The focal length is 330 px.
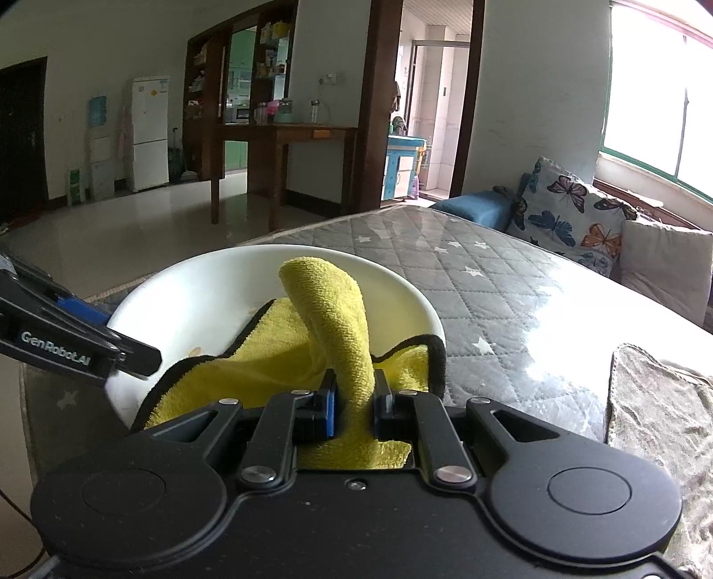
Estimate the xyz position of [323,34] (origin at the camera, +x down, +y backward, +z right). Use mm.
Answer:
(-2070, -2046, -280)

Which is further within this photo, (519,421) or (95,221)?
(95,221)

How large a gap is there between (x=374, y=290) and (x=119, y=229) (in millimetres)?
2875

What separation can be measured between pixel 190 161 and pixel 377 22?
2.905 m

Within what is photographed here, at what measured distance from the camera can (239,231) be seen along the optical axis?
2.277 metres

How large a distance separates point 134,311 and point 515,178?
192.9cm

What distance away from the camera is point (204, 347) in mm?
229

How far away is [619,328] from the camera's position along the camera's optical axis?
0.320 metres

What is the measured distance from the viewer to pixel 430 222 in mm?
582

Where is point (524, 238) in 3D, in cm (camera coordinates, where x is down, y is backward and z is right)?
(-28.0, -150.1, 82.1)

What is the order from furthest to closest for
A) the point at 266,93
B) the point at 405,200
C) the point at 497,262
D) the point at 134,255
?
the point at 405,200, the point at 266,93, the point at 134,255, the point at 497,262

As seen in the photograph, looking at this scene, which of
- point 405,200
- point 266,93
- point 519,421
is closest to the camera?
point 519,421

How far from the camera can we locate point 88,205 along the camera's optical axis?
113.43 inches

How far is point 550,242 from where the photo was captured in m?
1.426

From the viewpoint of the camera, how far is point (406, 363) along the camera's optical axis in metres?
0.151

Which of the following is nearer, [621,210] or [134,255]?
[621,210]

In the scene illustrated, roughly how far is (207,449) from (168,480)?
14mm

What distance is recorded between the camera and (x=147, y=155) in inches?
121.93

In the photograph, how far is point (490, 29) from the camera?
139.8cm

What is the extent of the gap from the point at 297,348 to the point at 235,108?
4242 mm

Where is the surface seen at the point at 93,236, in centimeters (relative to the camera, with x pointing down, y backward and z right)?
(-48.8, -209.8, -220.2)

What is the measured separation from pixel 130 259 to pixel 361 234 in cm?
199.2

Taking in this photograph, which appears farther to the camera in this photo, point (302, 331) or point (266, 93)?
point (266, 93)
